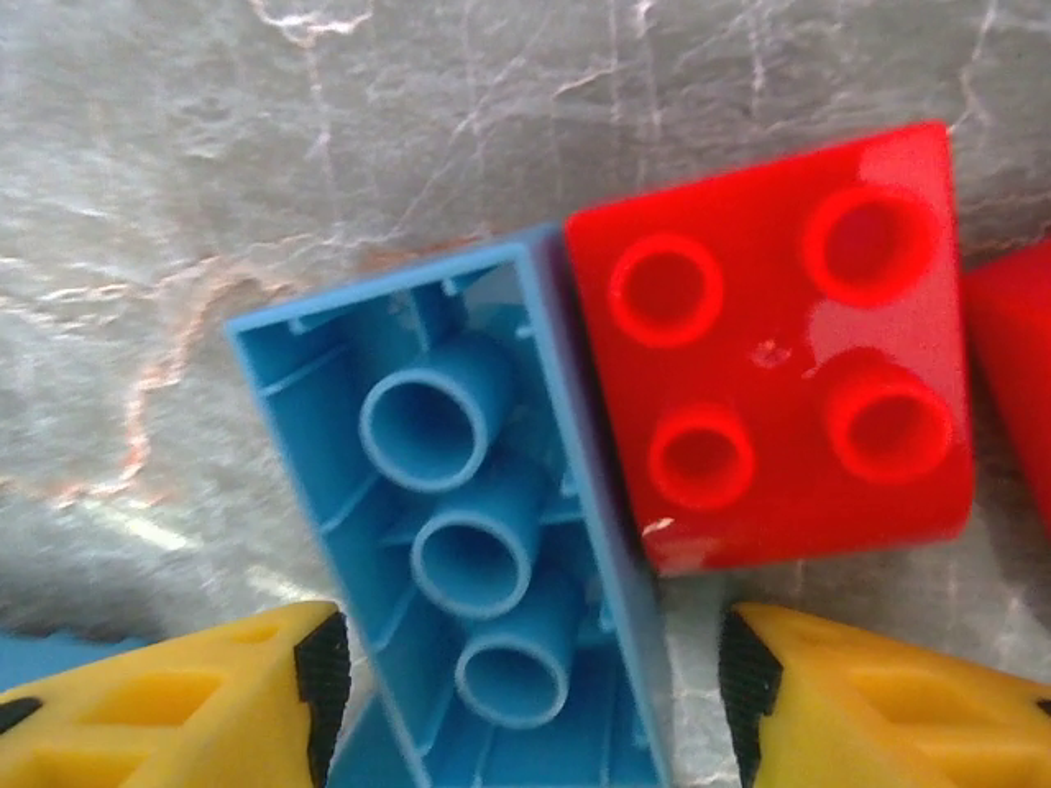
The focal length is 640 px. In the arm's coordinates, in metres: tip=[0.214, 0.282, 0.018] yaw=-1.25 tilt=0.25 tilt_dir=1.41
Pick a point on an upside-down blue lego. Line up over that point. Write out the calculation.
Upside-down blue lego: at (468, 540)
Where the gripper would land: (534, 630)
Error right in the picture ≈ -0.005 m
Error up in the picture ≈ 0.022 m
Picture right, in the arm's axes = (cos(yaw), sin(yaw)) = (cos(-1.25), sin(-1.25)) = (0.315, -0.949)
Picture up, in the arm's axes = (-sin(yaw), cos(yaw)) = (0.949, 0.315)
Move = error right × picture right + error up × picture up = -0.005 × (0.315, -0.949) + 0.022 × (0.949, 0.315) = (0.019, 0.012) m
Goal = tip + move = (0.214, 0.282) + (0.019, 0.012) = (0.233, 0.294) m
Length of the move = √(0.019² + 0.012²) = 0.022 m
Lined up before moving (within 0.02 m)? 0.022 ≥ 0.02, so no
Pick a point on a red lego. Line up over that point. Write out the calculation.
Red lego: at (771, 378)
Where the gripper would land: (534, 630)
Error right in the picture ≈ 0.026 m
Error up in the picture ≈ 0.045 m
Picture right, in the arm's axes = (cos(yaw), sin(yaw)) = (cos(-1.25), sin(-1.25)) = (0.315, -0.949)
Picture up, in the arm's axes = (-sin(yaw), cos(yaw)) = (0.949, 0.315)
Move = error right × picture right + error up × picture up = 0.026 × (0.315, -0.949) + 0.045 × (0.949, 0.315) = (0.051, -0.010) m
Goal = tip + move = (0.214, 0.282) + (0.051, -0.010) = (0.265, 0.272) m
Length of the move = √(0.051² + (-0.010)²) = 0.052 m
Lined up before moving (within 0.02 m)? 0.052 ≥ 0.02, so no
